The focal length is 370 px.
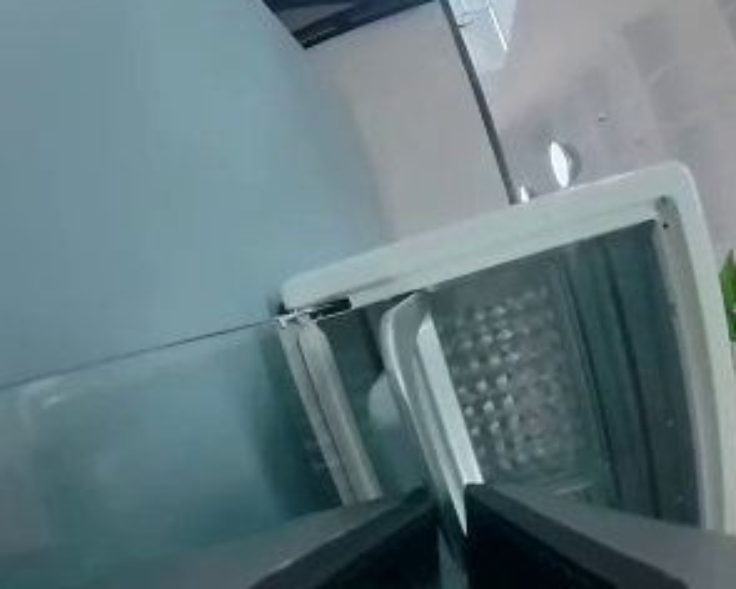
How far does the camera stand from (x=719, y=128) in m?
2.300

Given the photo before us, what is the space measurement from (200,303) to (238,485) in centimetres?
8.7

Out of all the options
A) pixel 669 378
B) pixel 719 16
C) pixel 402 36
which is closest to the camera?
pixel 669 378

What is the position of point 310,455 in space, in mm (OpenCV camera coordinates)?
(-36, 95, 216)

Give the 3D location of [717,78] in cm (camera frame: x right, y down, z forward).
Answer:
(288.2, -191.9, 210.2)

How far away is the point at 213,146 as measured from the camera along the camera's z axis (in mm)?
230

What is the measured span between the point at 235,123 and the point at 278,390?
7.52 inches

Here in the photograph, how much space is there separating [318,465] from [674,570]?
0.200 meters

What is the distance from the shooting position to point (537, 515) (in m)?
0.074

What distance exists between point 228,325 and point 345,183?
340mm

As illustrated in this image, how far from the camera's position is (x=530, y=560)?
0.226ft

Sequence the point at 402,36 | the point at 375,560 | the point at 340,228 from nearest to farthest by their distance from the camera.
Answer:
the point at 375,560, the point at 340,228, the point at 402,36

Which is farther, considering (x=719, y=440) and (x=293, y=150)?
(x=293, y=150)

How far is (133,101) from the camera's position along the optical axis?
16.9 cm

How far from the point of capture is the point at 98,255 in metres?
0.136

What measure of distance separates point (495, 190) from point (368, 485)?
0.558 m

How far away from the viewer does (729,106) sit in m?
2.097

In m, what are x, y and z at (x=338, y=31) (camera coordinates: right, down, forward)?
(-0.076, -0.516, 0.666)

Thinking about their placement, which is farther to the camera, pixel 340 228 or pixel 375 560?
pixel 340 228

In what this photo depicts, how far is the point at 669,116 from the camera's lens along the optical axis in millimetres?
2848

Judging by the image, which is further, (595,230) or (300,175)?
(300,175)

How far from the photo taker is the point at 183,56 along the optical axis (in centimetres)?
21.6

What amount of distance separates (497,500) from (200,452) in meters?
0.119
